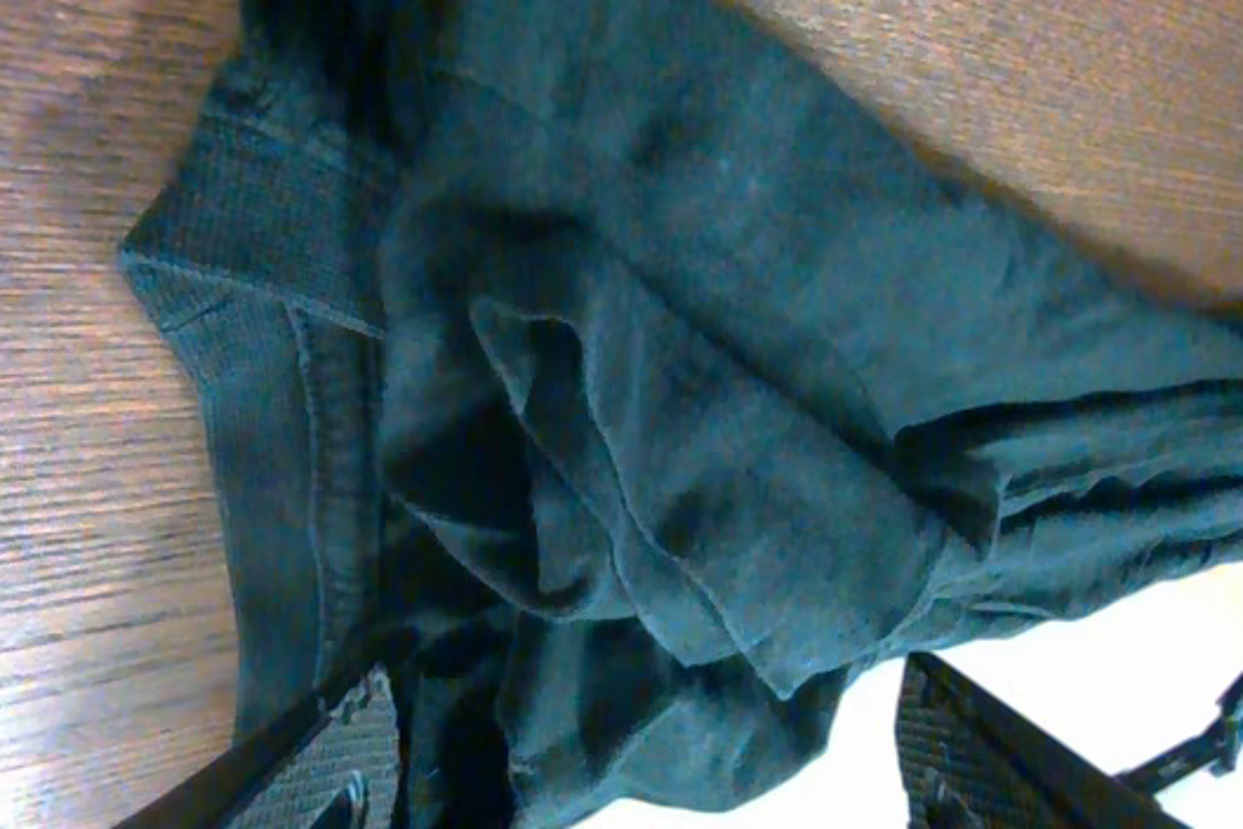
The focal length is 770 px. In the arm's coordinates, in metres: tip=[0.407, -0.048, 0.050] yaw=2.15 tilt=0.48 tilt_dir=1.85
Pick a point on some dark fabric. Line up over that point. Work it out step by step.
Dark fabric: pixel (768, 427)
Spot straight below the gripper: (553, 534)
Gap right in the picture ≈ 0.046 m
Gap up in the picture ≈ 0.002 m
Picture right, in the arm's axes = (cos(yaw), sin(yaw)) = (cos(2.15), sin(2.15)) = (-0.547, 0.837)
Picture up, in the arm's axes = (-sin(yaw), cos(yaw)) = (-0.837, -0.547)
Move = gap right × picture right + gap up × picture up = 0.046 × (-0.547, 0.837) + 0.002 × (-0.837, -0.547) = (-0.027, 0.037) m
Goal = tip + move = (0.407, -0.048) + (-0.027, 0.037) = (0.380, -0.011) m
Length of the move = √((-0.027)² + 0.037²) = 0.046 m
Lined up already (within 0.02 m)? 0.046 ≥ 0.02, so no
